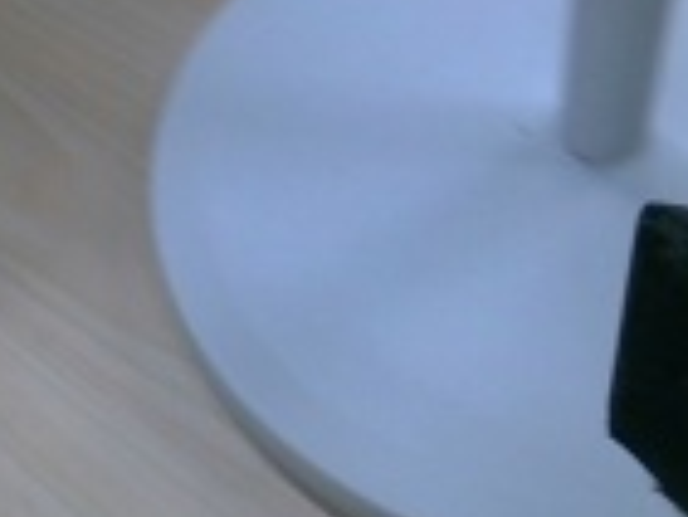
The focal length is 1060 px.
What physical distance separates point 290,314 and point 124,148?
3.03 inches

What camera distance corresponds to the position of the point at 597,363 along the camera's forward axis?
22.2 centimetres

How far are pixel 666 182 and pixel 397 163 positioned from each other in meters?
0.056

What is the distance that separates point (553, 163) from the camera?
0.826 ft

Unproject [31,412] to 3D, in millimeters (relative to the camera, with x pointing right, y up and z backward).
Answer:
(-70, -35, -232)

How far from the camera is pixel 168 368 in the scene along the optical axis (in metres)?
0.237

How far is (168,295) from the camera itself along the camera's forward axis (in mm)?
249

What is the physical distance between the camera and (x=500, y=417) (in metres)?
0.216

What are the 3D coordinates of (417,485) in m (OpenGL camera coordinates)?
(0.012, -0.042, -0.207)

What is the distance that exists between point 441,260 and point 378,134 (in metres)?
0.039

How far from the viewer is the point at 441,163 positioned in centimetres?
25.4

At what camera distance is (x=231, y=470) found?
22.3cm

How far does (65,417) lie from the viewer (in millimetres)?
231

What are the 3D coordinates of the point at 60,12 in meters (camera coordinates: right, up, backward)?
(-0.087, 0.076, -0.314)

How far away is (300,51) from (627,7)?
0.091 metres

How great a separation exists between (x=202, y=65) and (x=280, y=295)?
0.251 ft

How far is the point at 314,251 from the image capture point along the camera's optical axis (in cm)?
24.1
